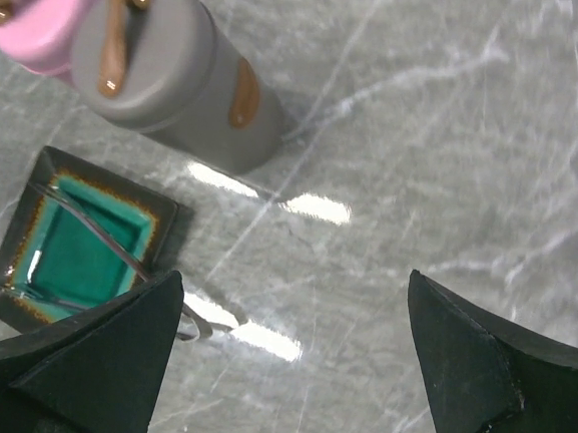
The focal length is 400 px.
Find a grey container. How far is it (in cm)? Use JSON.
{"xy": [186, 74], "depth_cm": 25.5}
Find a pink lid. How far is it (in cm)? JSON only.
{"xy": [35, 38], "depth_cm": 29.0}
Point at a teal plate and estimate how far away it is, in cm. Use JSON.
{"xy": [51, 259], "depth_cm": 45.9}
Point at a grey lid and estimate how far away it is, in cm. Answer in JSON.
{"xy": [171, 38], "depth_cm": 25.2}
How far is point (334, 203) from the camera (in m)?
0.380
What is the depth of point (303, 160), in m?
0.394
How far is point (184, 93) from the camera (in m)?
0.261
